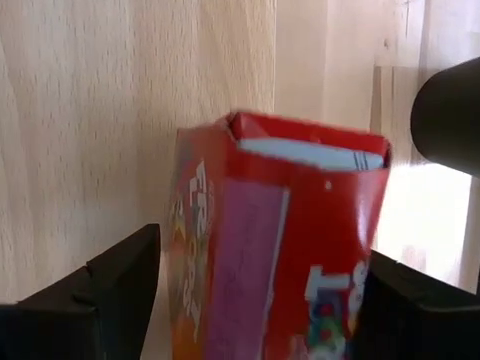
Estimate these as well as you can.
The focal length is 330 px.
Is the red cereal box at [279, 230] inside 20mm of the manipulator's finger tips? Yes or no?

No.

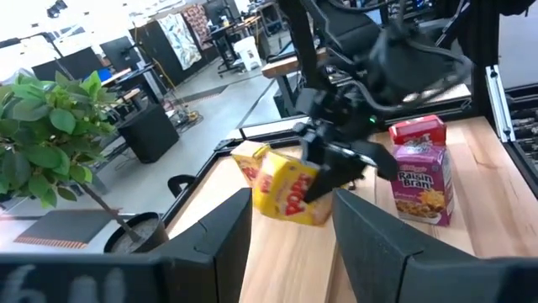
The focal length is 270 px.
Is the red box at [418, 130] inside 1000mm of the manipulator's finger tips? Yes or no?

Yes.

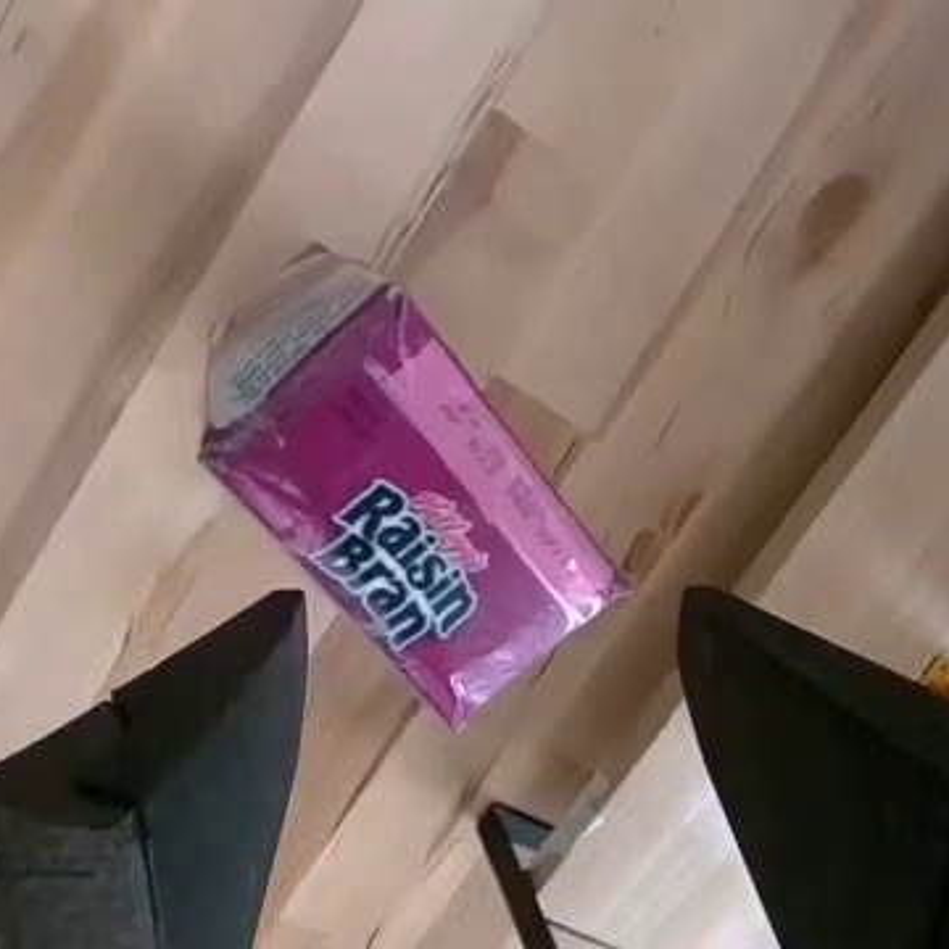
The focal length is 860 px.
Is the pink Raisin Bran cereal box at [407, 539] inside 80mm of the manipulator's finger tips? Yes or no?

Yes.

